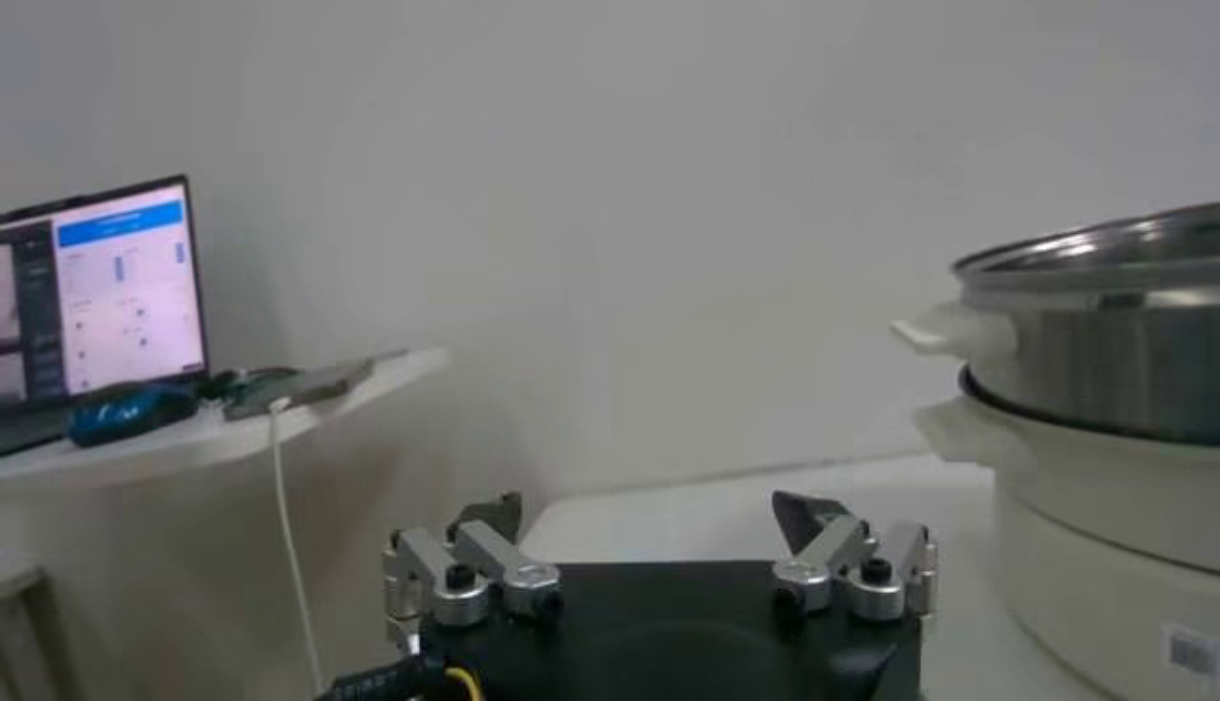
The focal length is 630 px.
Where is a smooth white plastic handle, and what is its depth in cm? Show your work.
Pixel: (959, 332)
Endpoints: (894, 331), (1015, 331)
Apparent span = 1015 − 894 = 121 px
Real span ≈ 6.2 cm
Depth = focal length × real span / apparent span = 630 × 6.2 / 121 = 32.3 cm
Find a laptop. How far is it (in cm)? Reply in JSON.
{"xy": [100, 271], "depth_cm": 71.3}
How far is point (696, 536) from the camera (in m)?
0.583
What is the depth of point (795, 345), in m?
0.681
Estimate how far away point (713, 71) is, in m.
0.645
